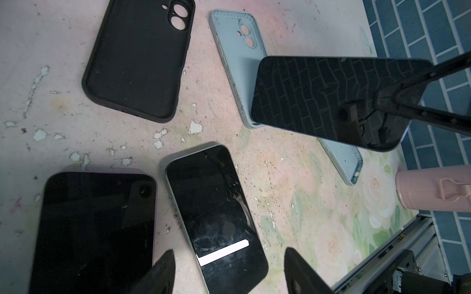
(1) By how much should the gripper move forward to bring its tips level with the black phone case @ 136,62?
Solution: 0.120m.
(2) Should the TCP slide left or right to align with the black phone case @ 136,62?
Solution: Left.
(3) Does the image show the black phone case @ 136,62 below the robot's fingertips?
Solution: No.
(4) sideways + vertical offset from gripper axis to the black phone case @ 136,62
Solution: Left: 0.086m, then up: 0.095m.
